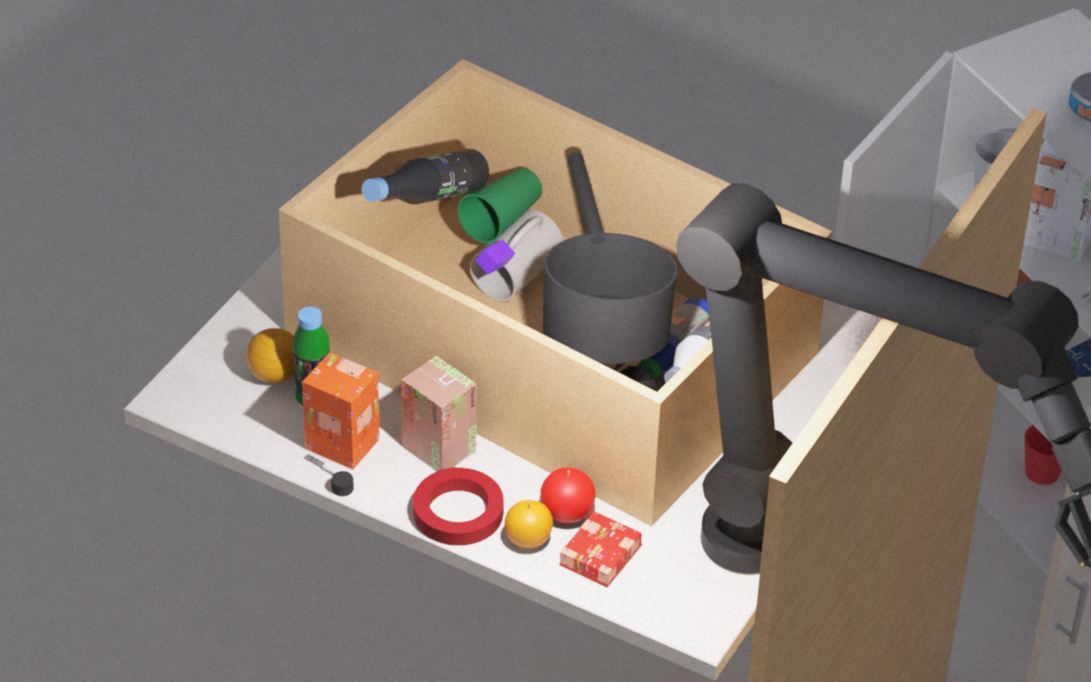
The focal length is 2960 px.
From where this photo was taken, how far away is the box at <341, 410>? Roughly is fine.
That's 3.8m.
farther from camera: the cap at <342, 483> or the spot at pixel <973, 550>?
The spot at pixel <973, 550> is farther.
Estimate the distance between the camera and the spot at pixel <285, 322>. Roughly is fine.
Somewhere near 4.0m.
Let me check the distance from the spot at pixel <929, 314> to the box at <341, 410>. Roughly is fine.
0.8m
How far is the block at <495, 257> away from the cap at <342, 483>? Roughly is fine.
Just about 0.4m.
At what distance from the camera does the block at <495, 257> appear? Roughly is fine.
4.0m from the camera.
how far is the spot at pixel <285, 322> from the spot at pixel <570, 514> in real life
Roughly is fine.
0.5m
